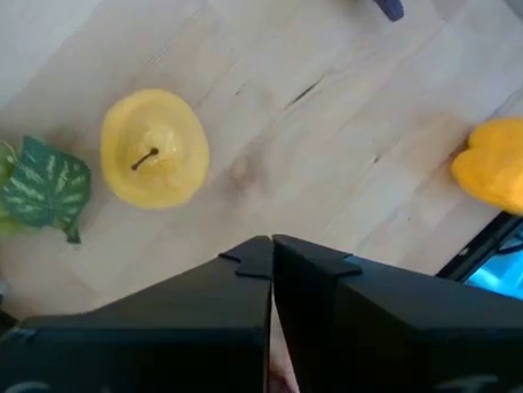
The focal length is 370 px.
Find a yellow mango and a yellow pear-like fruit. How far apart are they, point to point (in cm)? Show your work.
Yellow mango: pixel (522, 169), depth ≈ 27.4 cm
Yellow pear-like fruit: pixel (153, 136), depth ≈ 20.7 cm
Difference across the image ≈ 26.1 cm
Depth difference = 27.4 − 20.7 = 6.7 cm
Distance = √(difference across the image² + depth difference²) = √(26.1² + 6.7²) = 26.9 cm
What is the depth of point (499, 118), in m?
0.34
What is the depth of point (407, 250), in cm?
35.8
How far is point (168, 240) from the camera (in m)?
0.30
